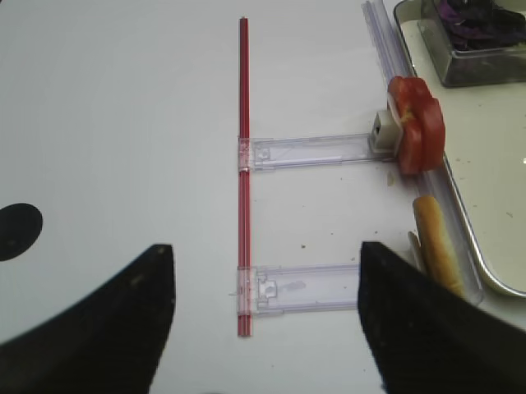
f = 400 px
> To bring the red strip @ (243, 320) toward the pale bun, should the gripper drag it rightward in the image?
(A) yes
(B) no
A
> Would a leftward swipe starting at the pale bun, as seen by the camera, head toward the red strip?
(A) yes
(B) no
A
